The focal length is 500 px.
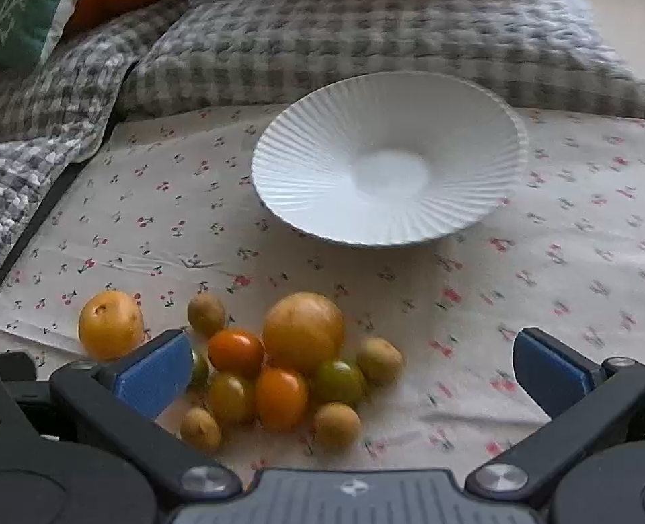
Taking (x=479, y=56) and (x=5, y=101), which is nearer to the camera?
(x=479, y=56)

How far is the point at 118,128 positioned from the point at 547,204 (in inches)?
18.63

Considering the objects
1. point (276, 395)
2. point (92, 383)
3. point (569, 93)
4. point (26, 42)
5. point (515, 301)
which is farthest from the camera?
point (26, 42)

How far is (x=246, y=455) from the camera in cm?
28.5

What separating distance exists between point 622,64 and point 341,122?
0.980ft

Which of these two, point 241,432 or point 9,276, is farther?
point 9,276

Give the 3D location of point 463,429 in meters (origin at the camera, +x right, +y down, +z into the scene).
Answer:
(0.080, 0.099, 0.271)

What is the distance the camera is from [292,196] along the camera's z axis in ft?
1.24

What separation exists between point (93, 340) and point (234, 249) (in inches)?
5.20

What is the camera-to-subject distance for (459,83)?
411mm

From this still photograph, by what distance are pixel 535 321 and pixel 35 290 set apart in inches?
16.31

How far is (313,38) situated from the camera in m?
0.48

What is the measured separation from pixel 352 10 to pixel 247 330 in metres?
0.36

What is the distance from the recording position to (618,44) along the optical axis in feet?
3.84

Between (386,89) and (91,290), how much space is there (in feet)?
1.04

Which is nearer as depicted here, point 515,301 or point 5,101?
point 515,301

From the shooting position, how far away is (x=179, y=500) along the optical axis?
5.9 centimetres

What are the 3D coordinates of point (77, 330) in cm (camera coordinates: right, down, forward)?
(-19.8, 5.8, 36.8)

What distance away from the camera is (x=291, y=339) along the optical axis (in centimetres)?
29.5

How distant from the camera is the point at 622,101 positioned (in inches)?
16.12

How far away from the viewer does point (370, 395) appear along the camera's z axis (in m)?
0.29

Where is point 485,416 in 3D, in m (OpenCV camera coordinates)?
(0.094, 0.093, 0.274)

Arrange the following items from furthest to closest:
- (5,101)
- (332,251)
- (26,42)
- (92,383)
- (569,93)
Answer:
(5,101)
(26,42)
(569,93)
(332,251)
(92,383)
